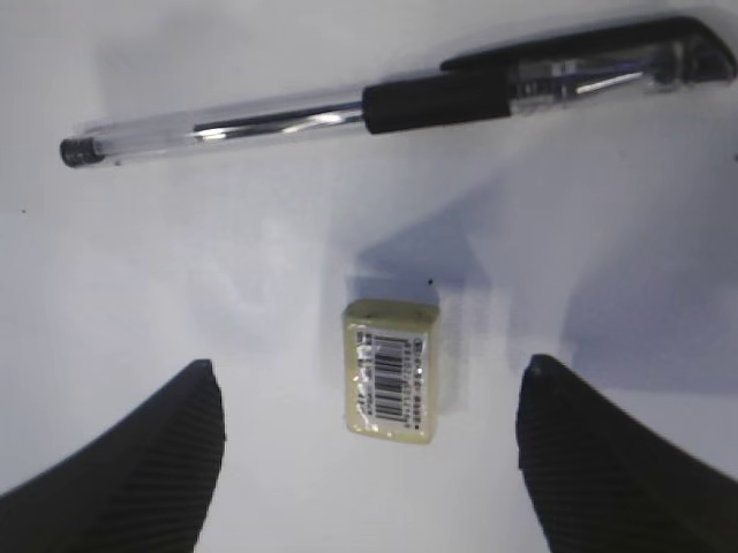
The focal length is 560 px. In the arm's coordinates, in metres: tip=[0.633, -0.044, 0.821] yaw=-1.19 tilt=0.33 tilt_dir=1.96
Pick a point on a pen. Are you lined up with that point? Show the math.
Pen: at (392, 103)
Where the gripper would land: (381, 342)
Offset right in the image ≈ 0.000 m
Offset up in the image ≈ 0.053 m
Image right, in the arm's axes = (cos(yaw), sin(yaw)) = (cos(-1.19), sin(-1.19)) = (0.372, -0.928)
Image up, in the arm's axes = (-sin(yaw), cos(yaw)) = (0.928, 0.372)
Move = offset right × image right + offset up × image up = 0.000 × (0.372, -0.928) + 0.053 × (0.928, 0.372) = (0.049, 0.020) m
Goal = tip + move = (0.633, -0.044) + (0.049, 0.020) = (0.682, -0.024) m
Length of the move = √(0.049² + 0.020²) = 0.053 m
Lined up (within 0.02 m)? 0.053 ≥ 0.02, so no
